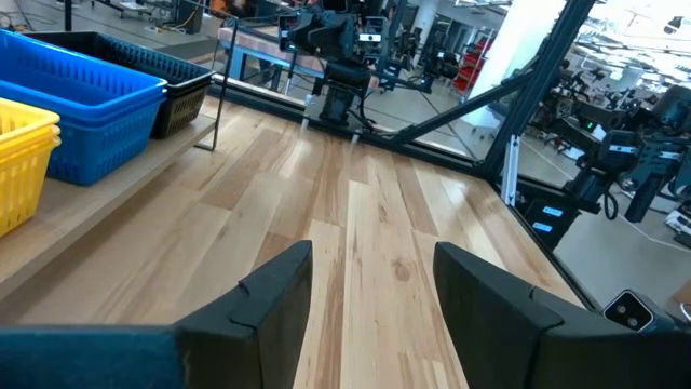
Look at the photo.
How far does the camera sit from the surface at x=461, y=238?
It's about 50.7 cm away.

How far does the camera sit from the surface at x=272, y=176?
It's about 49.2 cm away.

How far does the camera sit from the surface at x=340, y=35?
It's about 58.1 cm away.

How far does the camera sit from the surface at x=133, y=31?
It's about 359.4 cm away.

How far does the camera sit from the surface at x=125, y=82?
It's about 33.0 cm away.

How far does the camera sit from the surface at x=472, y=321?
It's about 8.2 cm away.

